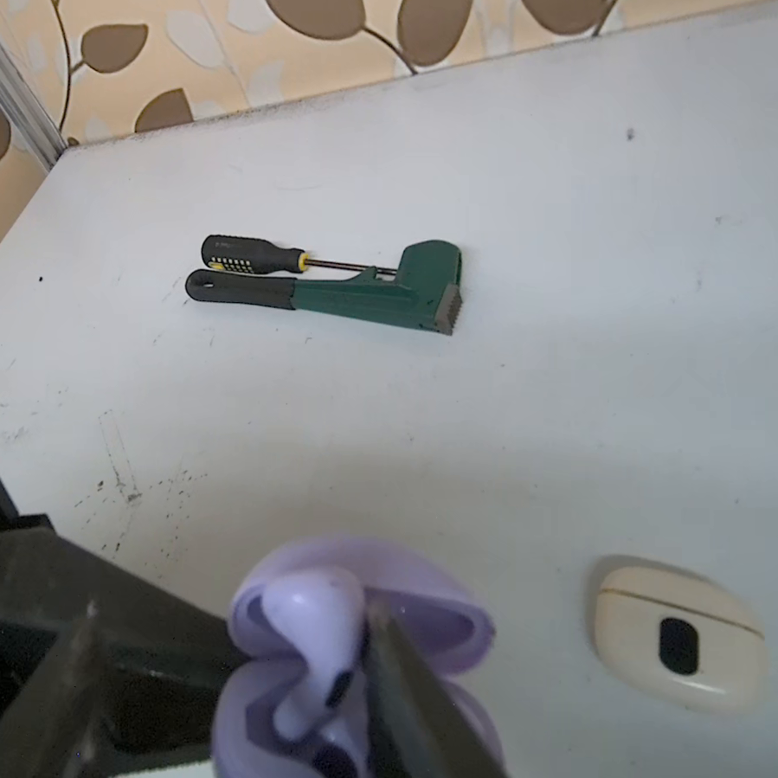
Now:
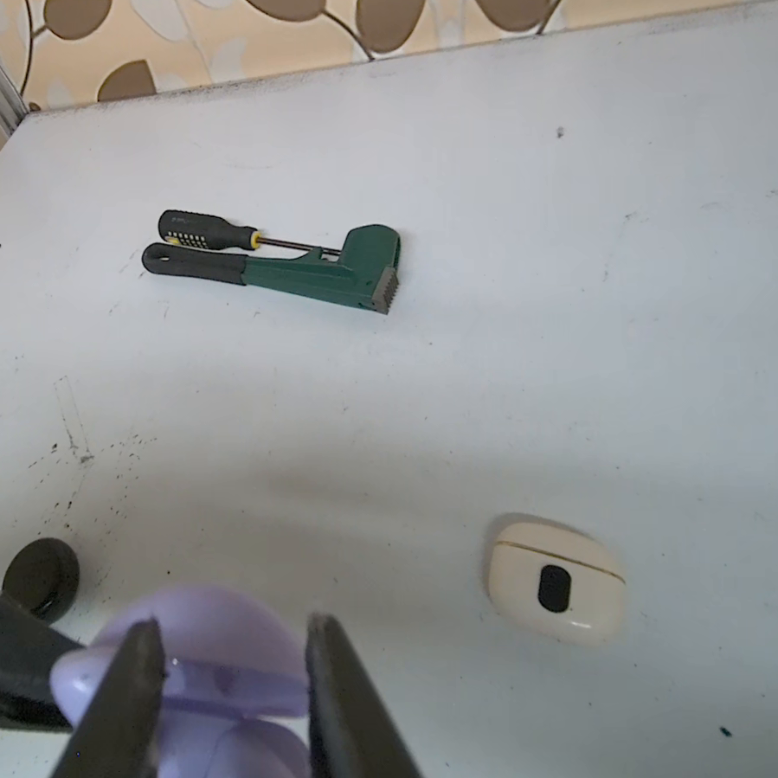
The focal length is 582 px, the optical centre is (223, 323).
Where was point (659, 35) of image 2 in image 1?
[732, 28]
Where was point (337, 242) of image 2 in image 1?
[392, 261]
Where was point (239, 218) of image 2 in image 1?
[285, 241]
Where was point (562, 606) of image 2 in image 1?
[690, 667]
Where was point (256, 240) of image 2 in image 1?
[304, 262]
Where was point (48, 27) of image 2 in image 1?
[86, 62]
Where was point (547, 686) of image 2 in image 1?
[676, 762]
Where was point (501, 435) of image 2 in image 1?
[593, 465]
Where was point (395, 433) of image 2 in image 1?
[470, 464]
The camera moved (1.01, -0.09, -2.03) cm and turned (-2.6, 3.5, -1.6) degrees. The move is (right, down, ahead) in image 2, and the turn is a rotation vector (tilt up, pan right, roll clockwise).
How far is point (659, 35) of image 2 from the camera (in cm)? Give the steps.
Match in image 1: (732, 28)
Lens distortion: small, but non-square pixels can throw off triangulation
Depth by eye ≈ 48.3 cm
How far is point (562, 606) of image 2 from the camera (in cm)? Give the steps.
Match in image 1: (690, 667)
Lens distortion: small, but non-square pixels can throw off triangulation
Depth by eye ≈ 25.6 cm
